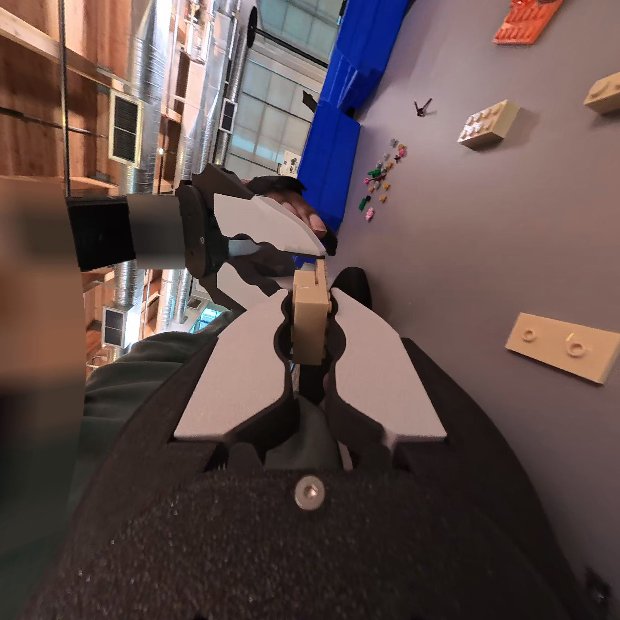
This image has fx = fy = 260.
> how far away is the spot at (267,0) from the camera in this shot
Use centimetres. Roughly is fine.
490 cm
> How much distance separates the camera from the spot at (128,173)? Use centimetres. Roughly is fine.
317 cm
> Estimate the camera's range to the spot at (265,294). Use centimetres. Roughly is fine.
17 cm
> How far into the scene is the spot at (500,232), counting from the camera? Use centimetres. Roughly is fine.
14 cm
